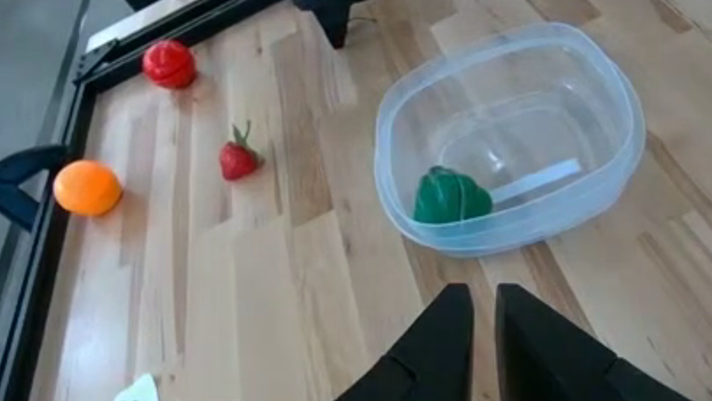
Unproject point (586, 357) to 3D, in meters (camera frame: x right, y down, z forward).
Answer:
(0.030, 0.021, 0.070)

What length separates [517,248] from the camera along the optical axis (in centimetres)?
35.1

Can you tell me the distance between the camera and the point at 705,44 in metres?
0.380

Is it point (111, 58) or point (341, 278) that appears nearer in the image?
point (341, 278)

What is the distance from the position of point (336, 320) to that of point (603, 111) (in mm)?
235

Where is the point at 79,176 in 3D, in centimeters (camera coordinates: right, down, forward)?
(-24.9, -2.1, 56.1)

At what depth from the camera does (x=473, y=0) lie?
0.539 meters

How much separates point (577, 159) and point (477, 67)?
120mm

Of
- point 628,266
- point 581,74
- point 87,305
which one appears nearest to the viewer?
point 628,266

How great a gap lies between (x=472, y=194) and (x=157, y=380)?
257mm

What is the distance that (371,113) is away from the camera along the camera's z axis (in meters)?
0.501

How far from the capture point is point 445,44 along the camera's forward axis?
0.517 m

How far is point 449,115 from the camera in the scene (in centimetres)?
44.9

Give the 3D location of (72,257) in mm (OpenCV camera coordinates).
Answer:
(-255, 53, 560)

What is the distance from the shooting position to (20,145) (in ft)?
9.616

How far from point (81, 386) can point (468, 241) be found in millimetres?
311

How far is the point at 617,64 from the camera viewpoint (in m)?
0.407

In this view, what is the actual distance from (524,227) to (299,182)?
8.46 inches

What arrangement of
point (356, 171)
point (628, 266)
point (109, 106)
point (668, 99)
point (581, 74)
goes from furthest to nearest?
point (109, 106), point (356, 171), point (581, 74), point (668, 99), point (628, 266)

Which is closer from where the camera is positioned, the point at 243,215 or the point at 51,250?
the point at 243,215

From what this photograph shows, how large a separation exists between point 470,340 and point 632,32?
1.387 ft

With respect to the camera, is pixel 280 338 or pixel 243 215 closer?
pixel 280 338

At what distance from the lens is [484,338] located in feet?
1.069
